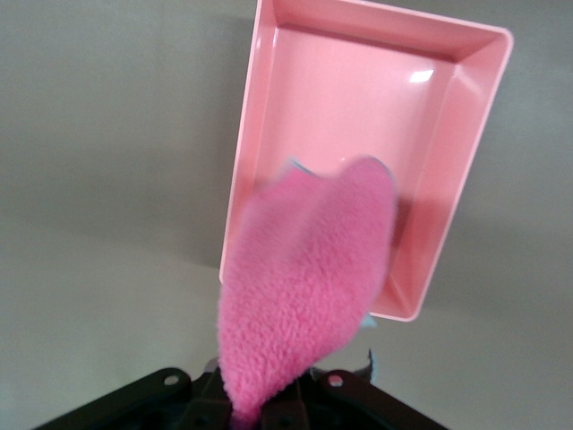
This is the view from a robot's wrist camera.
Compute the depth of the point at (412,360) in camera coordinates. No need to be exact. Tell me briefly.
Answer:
Close to 55 centimeters.
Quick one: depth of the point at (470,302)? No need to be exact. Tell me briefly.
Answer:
It's about 51 centimeters away.
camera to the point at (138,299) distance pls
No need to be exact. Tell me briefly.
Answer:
Roughly 54 centimeters from the viewpoint.
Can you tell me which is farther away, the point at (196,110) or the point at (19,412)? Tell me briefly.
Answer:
the point at (19,412)
